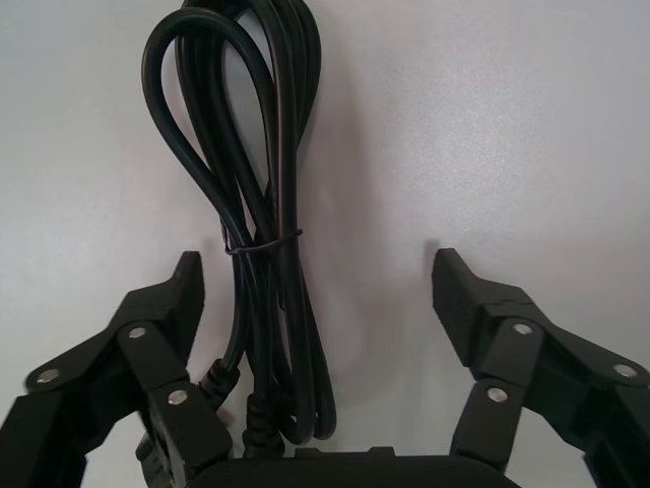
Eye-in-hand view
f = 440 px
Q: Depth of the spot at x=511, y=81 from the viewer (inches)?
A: Approx. 6.8 in.
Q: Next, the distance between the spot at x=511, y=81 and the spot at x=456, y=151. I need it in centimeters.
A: Approx. 3.2 cm.
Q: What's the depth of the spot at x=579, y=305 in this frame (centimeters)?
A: Approx. 19.1 cm.
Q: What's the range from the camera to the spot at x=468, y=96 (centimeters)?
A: Approx. 17.4 cm.
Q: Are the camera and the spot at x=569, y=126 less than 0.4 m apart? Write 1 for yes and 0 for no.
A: 1
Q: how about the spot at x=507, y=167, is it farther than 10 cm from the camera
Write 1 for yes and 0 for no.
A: 1
